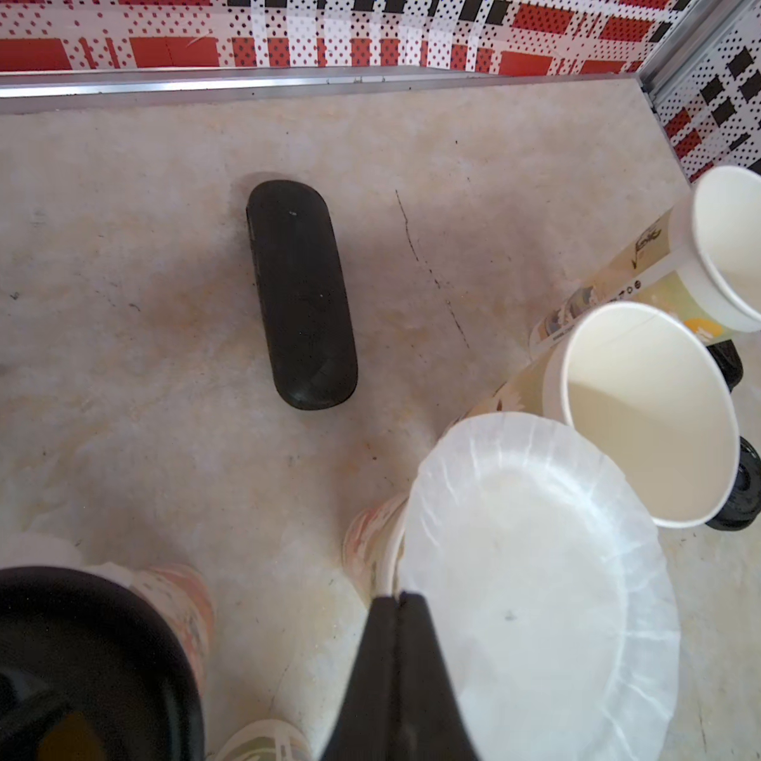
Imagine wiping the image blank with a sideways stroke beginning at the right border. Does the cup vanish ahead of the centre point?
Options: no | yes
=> yes
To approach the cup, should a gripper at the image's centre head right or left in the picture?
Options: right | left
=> right
